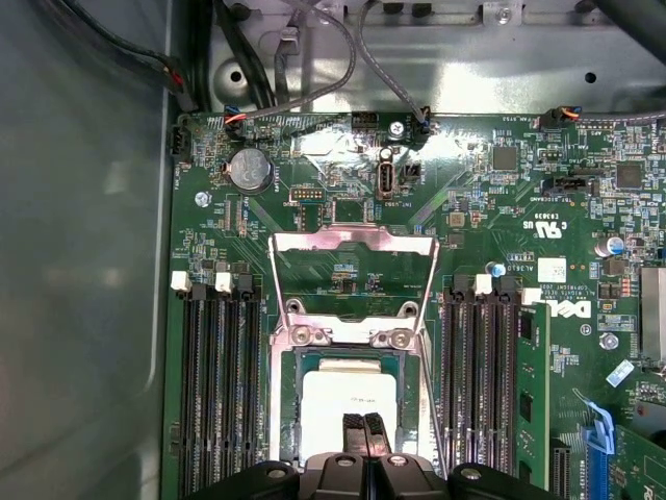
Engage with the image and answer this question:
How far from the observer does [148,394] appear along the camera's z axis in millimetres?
191

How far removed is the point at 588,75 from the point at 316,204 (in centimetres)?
15.5

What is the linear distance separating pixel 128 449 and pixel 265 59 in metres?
0.202

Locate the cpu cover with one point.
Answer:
(351, 243)

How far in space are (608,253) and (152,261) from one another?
8.34 inches

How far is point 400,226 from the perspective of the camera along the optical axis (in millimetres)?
195

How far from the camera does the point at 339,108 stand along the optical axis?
0.214 m

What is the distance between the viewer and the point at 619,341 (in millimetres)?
190

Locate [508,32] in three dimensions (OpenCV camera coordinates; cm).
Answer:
(9.2, -11.5, 21.2)

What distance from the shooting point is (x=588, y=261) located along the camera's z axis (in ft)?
0.631

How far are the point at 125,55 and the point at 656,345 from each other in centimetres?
24.7

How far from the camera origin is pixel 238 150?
7.94 inches

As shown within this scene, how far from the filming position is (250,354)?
197 mm

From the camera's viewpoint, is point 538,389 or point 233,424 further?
point 233,424

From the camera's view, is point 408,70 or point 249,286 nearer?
point 249,286

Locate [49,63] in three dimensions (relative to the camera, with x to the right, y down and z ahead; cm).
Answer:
(-8.6, -5.9, 12.5)

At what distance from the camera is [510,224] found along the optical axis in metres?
0.195
